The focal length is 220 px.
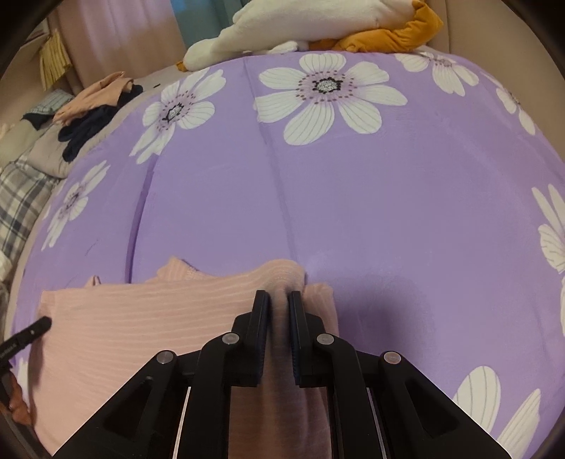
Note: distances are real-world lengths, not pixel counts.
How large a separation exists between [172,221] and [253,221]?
0.289 feet

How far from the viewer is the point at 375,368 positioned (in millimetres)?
66

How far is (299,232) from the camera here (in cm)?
16.3

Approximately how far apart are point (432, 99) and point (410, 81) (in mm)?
56

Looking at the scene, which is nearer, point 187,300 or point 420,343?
point 420,343

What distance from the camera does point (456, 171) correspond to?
16.0 centimetres

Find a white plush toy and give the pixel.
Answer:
(317, 28)

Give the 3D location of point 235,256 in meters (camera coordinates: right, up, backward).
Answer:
(-0.035, -0.010, -0.161)

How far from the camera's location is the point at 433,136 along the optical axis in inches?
7.41

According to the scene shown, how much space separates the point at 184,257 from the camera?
17.0cm

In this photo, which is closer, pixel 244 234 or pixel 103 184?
pixel 244 234

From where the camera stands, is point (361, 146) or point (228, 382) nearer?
point (228, 382)

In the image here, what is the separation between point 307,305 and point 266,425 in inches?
2.97

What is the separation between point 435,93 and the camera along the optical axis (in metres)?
0.233

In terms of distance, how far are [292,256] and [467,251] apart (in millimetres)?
137

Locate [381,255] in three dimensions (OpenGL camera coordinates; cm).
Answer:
(6.8, -0.8, -13.8)

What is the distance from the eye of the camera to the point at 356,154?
0.194 meters

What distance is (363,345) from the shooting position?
109 mm
